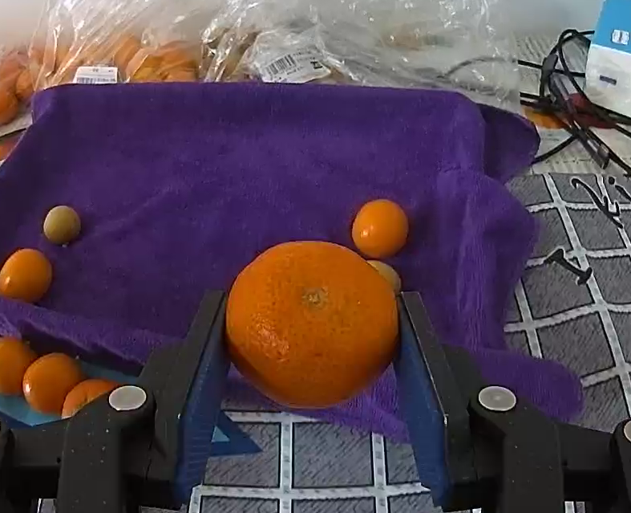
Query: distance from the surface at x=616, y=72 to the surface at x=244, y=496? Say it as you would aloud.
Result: thirty-nine centimetres
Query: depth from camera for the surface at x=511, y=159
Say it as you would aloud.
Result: thirty-one centimetres
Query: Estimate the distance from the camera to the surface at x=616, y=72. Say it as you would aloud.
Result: thirty-two centimetres
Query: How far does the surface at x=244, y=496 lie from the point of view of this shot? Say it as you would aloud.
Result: twenty-one centimetres
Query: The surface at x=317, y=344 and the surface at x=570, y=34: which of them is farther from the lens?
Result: the surface at x=570, y=34
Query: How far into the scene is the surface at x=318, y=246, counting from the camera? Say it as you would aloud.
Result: eleven centimetres
